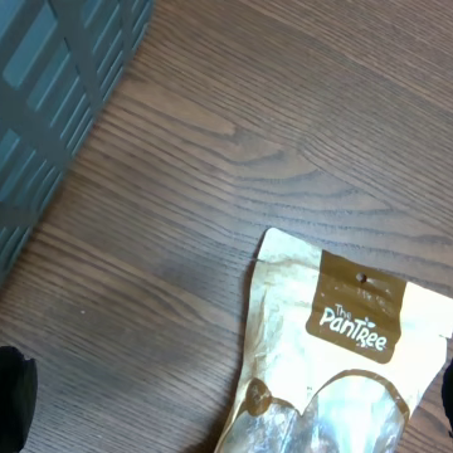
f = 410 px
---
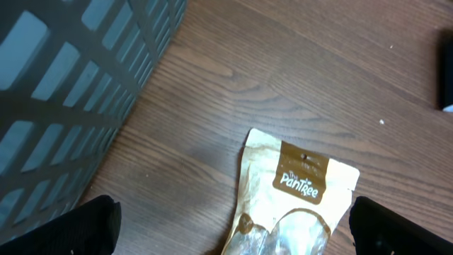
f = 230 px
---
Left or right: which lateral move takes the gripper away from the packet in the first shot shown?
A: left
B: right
A: left
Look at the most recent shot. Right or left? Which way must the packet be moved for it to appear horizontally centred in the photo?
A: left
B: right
A: left
